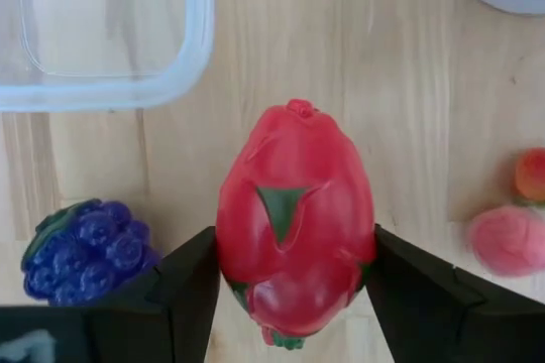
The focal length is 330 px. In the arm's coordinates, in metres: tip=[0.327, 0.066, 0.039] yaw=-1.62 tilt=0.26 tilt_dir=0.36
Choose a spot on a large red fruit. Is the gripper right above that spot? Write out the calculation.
Large red fruit: at (296, 247)
Spot straight below the gripper: (291, 237)
Gap right in the picture ≈ 0.001 m
Gap up in the picture ≈ 0.005 m (measured in the arm's xy plane; from this camera angle, the point appears below the landing spot)
Picture right, in the arm's axes = (cos(yaw), sin(yaw)) = (cos(-1.62), sin(-1.62)) = (-0.049, -0.999)
Picture up, in the arm's axes = (-sin(yaw), cos(yaw)) = (0.999, -0.049)
Move = gap right × picture right + gap up × picture up = 0.001 × (-0.049, -0.999) + 0.005 × (0.999, -0.049) = (0.005, -0.001) m
New position = tip + move = (0.327, 0.066) + (0.005, -0.001) = (0.332, 0.065) m
Distance to move = √(0.005² + (-0.001)²) = 0.005 m
Lined up (within 0.02 m)? 0.005 < 0.02, so yes
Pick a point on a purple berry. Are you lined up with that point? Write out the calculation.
Purple berry: at (114, 208)
Spot straight below the gripper: (291, 237)
Gap right in the picture ≈ -0.074 m
Gap up in the picture ≈ 0.004 m
Picture right, in the arm's axes = (cos(yaw), sin(yaw)) = (cos(-1.62), sin(-1.62)) = (-0.049, -0.999)
Picture up, in the arm's axes = (-sin(yaw), cos(yaw)) = (0.999, -0.049)
Move = gap right × picture right + gap up × picture up = -0.074 × (-0.049, -0.999) + 0.004 × (0.999, -0.049) = (0.008, 0.074) m
New position = tip + move = (0.327, 0.066) + (0.008, 0.074) = (0.335, 0.140) m
Distance to move = √(0.008² + 0.074²) = 0.074 m
Lined up (within 0.02 m)? 0.074 ≥ 0.02, so no
